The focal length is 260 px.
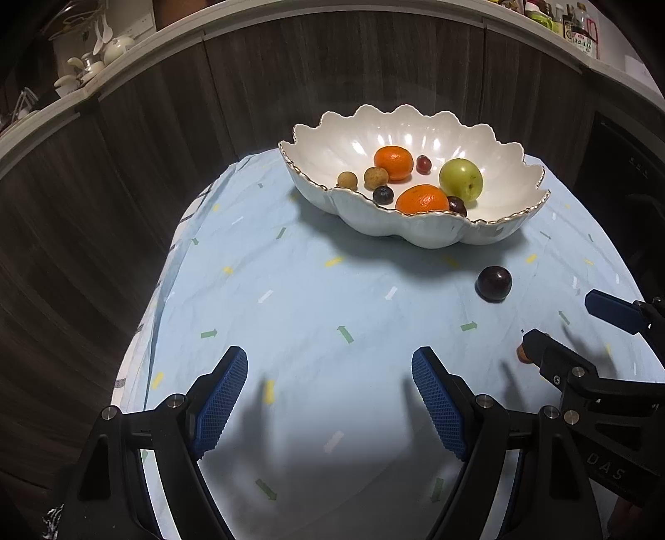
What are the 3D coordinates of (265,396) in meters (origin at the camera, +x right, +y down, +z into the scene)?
(-0.039, 0.070, 0.143)

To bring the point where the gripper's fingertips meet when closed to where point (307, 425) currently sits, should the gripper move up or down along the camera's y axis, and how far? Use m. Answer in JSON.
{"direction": "down", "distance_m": 0.048}

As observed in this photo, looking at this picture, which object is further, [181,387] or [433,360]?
[181,387]

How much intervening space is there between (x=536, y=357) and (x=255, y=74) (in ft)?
1.984

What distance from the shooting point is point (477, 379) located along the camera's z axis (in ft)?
0.446

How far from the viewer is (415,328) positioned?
16.5cm

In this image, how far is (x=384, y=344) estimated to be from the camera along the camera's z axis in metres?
0.160

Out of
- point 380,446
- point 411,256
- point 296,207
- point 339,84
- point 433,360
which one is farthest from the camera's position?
point 339,84

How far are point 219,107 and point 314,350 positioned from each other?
556mm

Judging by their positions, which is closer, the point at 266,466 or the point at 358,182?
the point at 266,466

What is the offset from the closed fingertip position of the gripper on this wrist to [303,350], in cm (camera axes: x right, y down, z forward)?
(-1.7, 0.9, 3.1)

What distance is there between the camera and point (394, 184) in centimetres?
27.1

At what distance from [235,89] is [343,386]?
22.69 inches

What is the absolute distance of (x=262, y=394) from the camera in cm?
14.4

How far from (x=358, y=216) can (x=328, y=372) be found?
105 millimetres

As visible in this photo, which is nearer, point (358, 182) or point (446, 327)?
point (446, 327)

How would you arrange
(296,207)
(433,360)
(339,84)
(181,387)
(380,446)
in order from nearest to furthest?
1. (433,360)
2. (380,446)
3. (181,387)
4. (296,207)
5. (339,84)

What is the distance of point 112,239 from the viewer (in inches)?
20.01

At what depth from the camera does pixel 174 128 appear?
446 millimetres

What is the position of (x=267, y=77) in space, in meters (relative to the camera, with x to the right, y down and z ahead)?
(-0.128, -0.420, 0.389)

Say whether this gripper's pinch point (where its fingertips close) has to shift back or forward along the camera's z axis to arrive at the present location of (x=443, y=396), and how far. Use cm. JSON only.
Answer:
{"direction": "back", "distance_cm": 5.2}

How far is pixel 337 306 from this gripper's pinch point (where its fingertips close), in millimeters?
55

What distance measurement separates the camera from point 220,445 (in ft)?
0.405

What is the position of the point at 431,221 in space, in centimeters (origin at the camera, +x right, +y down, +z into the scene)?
(6.2, -3.7, 14.4)

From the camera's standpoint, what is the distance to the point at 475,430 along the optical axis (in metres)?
0.061

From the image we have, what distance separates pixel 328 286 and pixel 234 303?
0.075 m

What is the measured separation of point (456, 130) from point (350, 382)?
1.144ft
